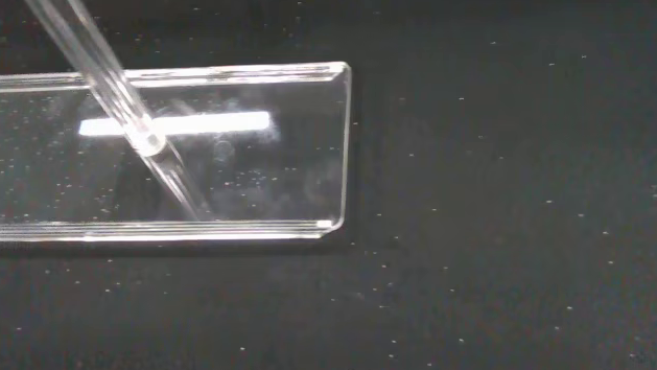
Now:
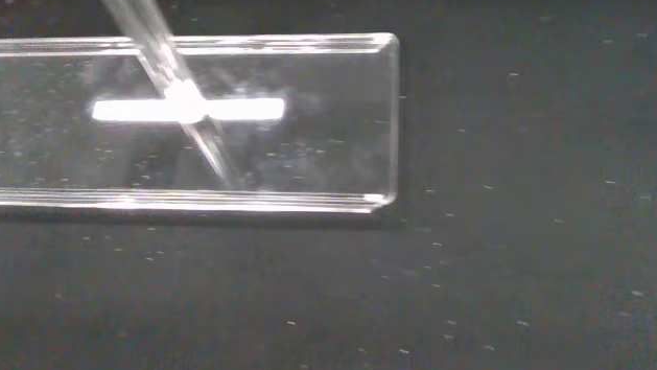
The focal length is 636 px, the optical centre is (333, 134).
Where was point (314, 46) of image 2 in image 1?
[272, 76]
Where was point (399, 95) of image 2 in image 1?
[352, 122]
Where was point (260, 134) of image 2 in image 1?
[217, 164]
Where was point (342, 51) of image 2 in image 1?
[298, 80]
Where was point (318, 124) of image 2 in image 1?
[273, 153]
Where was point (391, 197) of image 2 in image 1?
[340, 222]
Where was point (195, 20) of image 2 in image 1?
[157, 53]
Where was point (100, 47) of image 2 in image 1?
[63, 82]
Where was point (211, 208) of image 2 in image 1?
[168, 238]
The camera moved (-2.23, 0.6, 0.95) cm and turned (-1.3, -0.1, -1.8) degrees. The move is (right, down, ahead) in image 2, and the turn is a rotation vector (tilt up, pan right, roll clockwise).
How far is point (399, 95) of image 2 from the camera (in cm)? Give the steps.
Match in image 1: (352, 122)
Lens distortion: small
With the camera's turn undone = (352, 122) rotated by (1.3, 0.1, 1.8) degrees = (354, 108)
Parallax in x = 354 - 399 = -45 px
Pixels from centre = 354 - 333 = 21 px
Depth = (focal length * move right - pixels from centre * move ahead) / parallax = (636 * (-2.23) - 21 * 0.95) / (-45) = (-1418.28 - 19.95) / (-45) = -1438.23 / (-45) = 32.0 cm
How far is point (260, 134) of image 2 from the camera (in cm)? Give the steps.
Match in image 1: (217, 164)
Lens distortion: small
With the camera's turn undone = (217, 164) rotated by (1.3, 0.1, 1.8) degrees = (218, 146)
Parallax in x = 218 - 260 = -42 px
Pixels from centre = 218 - 333 = -115 px
Depth = (focal length * move right - pixels from centre * move ahead) / parallax = (636 * (-2.23) - (-115) * 0.95) / (-42) = (-1418.28 - (-109.25)) / (-42) = -1309.03 / (-42) = 31.2 cm
